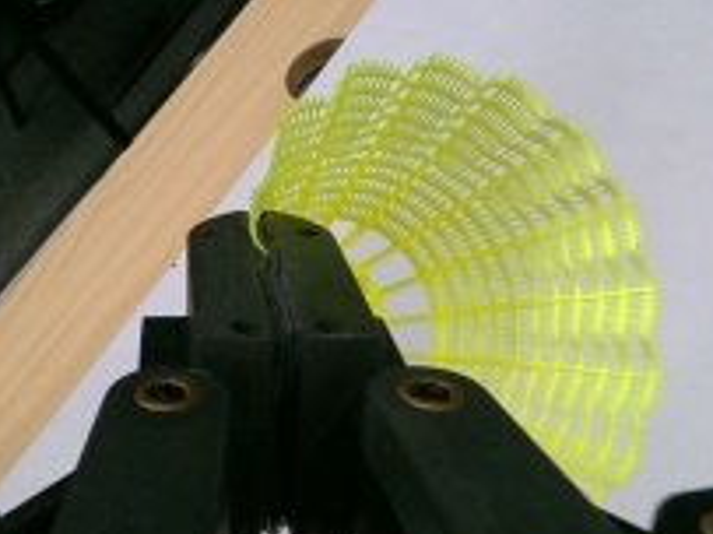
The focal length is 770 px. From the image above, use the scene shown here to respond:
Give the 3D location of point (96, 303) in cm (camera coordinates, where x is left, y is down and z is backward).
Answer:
(14.3, 2.0, -40.2)

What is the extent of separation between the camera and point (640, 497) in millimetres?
284

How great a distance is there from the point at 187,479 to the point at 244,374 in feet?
0.08

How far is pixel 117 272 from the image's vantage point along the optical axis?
1.343 feet

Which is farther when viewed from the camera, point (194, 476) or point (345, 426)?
point (345, 426)

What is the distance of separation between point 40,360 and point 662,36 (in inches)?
13.47

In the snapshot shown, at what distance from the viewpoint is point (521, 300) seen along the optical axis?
0.16 meters

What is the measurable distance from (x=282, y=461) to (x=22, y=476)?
29.6 cm

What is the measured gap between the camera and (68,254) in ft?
1.39

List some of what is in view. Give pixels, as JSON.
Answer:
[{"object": "yellow shuttlecock", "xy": [493, 258]}]

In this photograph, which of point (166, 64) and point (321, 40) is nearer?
point (321, 40)

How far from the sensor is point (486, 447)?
7.1cm

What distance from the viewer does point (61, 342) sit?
39.4 centimetres

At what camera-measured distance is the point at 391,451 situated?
0.07 meters

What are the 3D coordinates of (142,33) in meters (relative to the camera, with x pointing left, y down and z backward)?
(0.425, -0.465, -1.469)

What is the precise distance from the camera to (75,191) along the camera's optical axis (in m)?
1.31

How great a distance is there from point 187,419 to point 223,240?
0.181ft

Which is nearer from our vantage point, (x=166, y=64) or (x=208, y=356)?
(x=208, y=356)
